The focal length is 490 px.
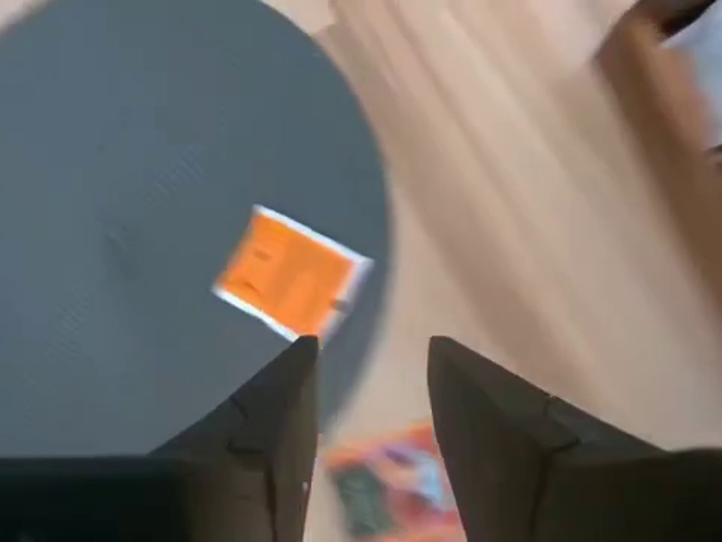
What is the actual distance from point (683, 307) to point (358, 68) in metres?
0.233

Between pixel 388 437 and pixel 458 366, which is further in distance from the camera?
pixel 388 437

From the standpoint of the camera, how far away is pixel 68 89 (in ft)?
1.087

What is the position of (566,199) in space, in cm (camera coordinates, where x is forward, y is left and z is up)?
(28.7, -11.7, 4.1)

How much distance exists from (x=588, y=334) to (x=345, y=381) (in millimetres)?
142

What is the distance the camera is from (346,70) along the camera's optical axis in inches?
12.09

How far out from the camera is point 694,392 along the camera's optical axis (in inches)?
10.80

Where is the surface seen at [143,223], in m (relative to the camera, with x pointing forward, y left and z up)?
(0.319, 0.147, 0.032)

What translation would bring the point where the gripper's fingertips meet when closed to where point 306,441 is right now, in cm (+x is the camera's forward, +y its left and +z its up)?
(-2.8, 1.3, -1.0)

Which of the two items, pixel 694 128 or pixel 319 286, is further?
pixel 319 286

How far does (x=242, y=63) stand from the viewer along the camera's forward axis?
1.032ft

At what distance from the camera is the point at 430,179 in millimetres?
297

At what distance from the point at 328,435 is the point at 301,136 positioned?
7.38 inches

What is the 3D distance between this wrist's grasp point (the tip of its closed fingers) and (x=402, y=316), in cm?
18.8

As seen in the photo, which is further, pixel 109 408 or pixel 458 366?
pixel 109 408

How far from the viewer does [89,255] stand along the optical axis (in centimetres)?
32.4

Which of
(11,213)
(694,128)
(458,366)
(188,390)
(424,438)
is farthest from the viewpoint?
(11,213)

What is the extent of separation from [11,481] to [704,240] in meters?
0.299

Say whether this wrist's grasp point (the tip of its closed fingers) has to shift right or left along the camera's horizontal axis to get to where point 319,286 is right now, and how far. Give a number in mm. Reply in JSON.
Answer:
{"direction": "left", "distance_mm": 29}

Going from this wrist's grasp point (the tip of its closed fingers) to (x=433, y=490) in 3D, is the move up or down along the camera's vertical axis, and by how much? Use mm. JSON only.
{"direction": "down", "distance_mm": 109}

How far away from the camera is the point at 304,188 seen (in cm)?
30.5

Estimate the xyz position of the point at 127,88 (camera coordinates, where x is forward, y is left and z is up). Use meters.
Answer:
(0.325, 0.161, 0.126)

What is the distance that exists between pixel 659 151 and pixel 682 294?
79mm

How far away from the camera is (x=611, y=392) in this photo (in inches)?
11.01

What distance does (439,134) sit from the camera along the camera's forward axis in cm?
29.8

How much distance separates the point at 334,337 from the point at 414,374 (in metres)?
0.052

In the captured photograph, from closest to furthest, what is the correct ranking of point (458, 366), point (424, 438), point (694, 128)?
point (458, 366) < point (694, 128) < point (424, 438)
